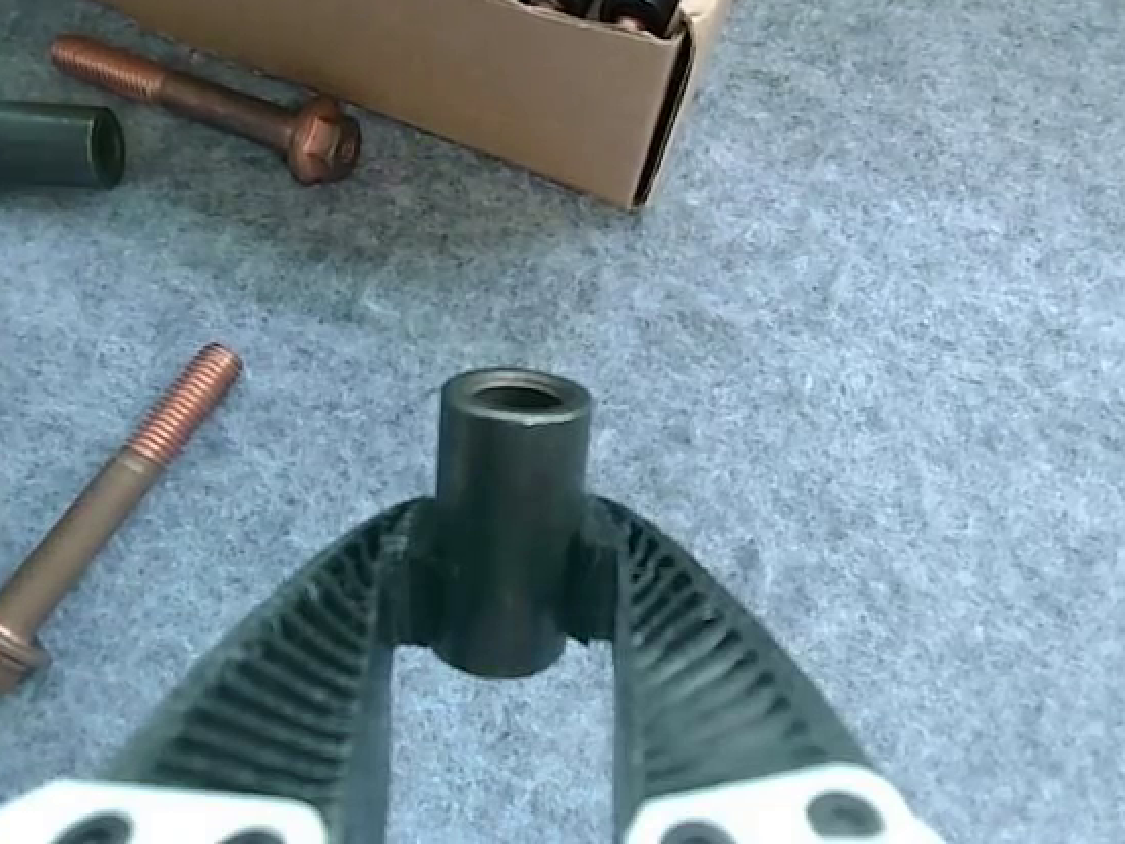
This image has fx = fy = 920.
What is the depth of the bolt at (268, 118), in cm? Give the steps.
Physical span ≈ 6.3 cm
Edges: (114, 47), (356, 159)
Span in the image = √((356 - 114)² + (159 - 47)²) = 267 px
Depth = focal length · physical span / span in the image = 920 · 6.3 / 267 = 21.7 cm
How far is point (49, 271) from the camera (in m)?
0.210
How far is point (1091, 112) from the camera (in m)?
0.249
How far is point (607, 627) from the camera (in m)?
0.113
